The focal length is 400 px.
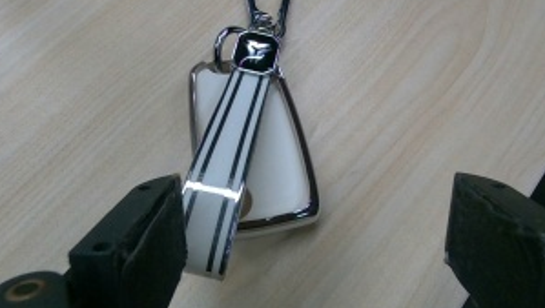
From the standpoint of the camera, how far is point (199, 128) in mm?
141

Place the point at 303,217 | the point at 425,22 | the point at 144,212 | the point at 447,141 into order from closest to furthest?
1. the point at 144,212
2. the point at 303,217
3. the point at 447,141
4. the point at 425,22

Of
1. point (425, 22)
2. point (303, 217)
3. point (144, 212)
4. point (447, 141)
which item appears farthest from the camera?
point (425, 22)

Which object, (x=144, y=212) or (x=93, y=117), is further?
(x=93, y=117)

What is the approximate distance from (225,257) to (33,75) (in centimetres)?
12.4

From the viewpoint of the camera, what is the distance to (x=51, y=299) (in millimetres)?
62

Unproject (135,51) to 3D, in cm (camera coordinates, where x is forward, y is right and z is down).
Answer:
(16.9, -5.7, -4.3)

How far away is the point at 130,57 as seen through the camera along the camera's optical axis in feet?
0.549

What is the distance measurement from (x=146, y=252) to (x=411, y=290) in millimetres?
95

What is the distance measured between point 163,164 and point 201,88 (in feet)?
0.105

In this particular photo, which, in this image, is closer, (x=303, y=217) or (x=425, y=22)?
(x=303, y=217)

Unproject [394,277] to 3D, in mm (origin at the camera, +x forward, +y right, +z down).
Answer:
(133, 42, 43)

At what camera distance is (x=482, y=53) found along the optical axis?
169 millimetres

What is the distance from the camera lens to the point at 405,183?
14.6cm

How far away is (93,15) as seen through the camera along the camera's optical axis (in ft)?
0.576

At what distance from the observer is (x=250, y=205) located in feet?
0.426

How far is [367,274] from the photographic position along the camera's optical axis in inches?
5.24

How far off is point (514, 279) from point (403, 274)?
2.59 inches

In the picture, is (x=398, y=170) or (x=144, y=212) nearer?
(x=144, y=212)

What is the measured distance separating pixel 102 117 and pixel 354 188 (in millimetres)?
101

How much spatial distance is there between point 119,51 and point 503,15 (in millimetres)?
171

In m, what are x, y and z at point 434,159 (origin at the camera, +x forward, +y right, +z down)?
(0.150, 0.062, 0.002)

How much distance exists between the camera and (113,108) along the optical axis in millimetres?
158
